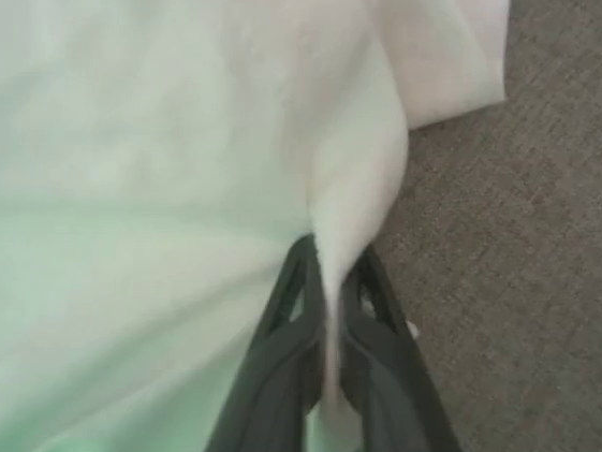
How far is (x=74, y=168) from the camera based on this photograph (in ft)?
0.40

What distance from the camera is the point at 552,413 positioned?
103 millimetres

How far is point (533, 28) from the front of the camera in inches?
4.95

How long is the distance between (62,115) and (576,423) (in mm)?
126

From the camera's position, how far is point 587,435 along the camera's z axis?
0.10 meters

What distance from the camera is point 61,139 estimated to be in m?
0.12

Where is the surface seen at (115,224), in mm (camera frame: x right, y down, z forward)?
(-42, 0, 124)

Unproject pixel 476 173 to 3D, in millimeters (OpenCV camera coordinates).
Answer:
(40, -12, 117)

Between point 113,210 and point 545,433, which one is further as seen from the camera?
point 113,210

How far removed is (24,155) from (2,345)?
4.2 centimetres

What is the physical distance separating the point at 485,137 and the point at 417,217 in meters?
0.03

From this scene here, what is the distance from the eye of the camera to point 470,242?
0.11 metres

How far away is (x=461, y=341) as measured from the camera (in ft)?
0.36

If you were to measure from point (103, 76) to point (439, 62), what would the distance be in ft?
0.25

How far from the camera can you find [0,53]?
11.9 cm

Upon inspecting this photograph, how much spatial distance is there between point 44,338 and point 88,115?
4.9cm

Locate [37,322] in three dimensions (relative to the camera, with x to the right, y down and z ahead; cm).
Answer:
(-5.8, 2.1, 12.4)

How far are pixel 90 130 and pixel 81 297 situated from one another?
3.7cm

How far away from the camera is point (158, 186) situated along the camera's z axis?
4.66 inches
